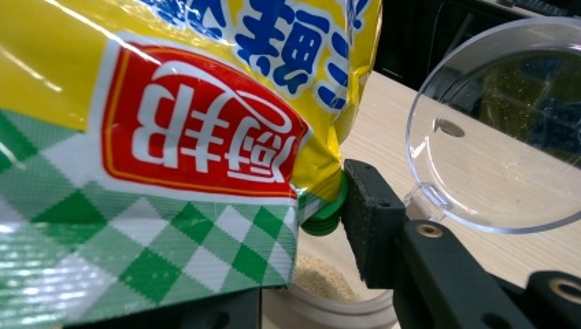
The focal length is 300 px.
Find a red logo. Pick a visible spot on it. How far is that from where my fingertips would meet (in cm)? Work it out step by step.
Where the fingertips would meet: at (313, 181), depth ≈ 11.2 cm
Red logo: at (202, 133), depth ≈ 5.7 cm
Ahead = object depth - fingertip depth = 5.7 - 11.2 = -5.5 cm
Right of the fingertips ≈ -2.6 cm
Down from the fingertips ≈ -1.2 cm
Straight-line distance = √(ahead² + right² + down²) = √((-5.5)² + (-2.6)² + (-1.2)²) = 6.2 cm
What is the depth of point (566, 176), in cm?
10.9
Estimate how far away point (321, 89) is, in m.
0.081
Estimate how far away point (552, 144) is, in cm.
11.5
